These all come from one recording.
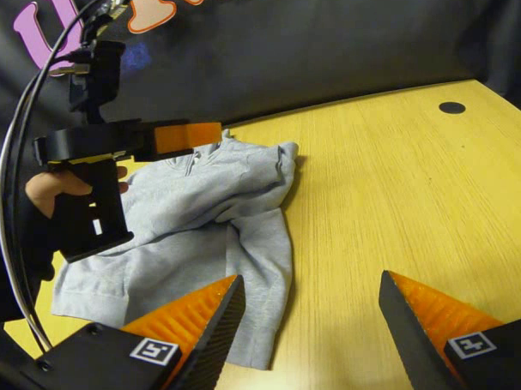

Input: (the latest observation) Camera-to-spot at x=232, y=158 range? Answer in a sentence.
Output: It's about 19.5 inches away.
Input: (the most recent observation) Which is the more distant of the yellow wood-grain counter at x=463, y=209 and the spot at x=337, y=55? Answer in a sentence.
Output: That's the spot at x=337, y=55.
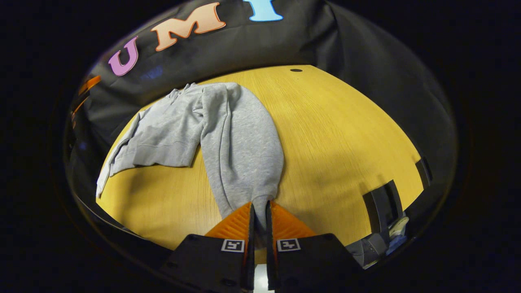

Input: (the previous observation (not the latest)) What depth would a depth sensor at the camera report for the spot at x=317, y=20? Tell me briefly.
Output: Estimated at 18.1 inches.
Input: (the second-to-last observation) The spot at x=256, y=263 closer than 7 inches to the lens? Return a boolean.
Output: false
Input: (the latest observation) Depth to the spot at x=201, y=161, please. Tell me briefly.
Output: Estimated at 8.9 inches.
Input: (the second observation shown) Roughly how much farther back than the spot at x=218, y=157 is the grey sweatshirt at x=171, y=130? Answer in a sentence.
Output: The grey sweatshirt at x=171, y=130 is farther by 3.3 inches.
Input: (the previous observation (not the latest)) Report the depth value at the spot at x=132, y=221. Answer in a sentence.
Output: The spot at x=132, y=221 sits about 16.8 inches away.
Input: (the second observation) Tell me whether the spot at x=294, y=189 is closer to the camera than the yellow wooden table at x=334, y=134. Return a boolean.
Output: true
